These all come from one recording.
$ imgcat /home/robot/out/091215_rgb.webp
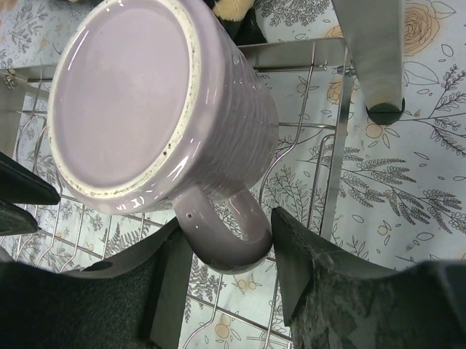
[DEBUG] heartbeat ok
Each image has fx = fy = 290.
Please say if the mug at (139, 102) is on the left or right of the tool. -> Left.
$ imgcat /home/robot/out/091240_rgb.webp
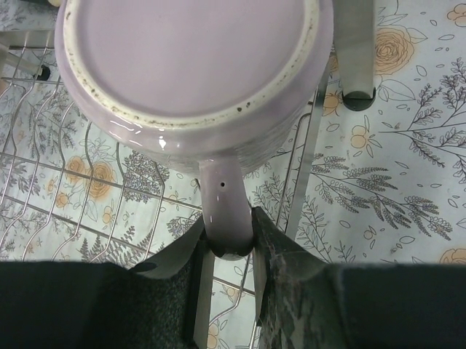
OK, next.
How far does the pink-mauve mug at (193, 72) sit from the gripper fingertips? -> About 3.1 in.
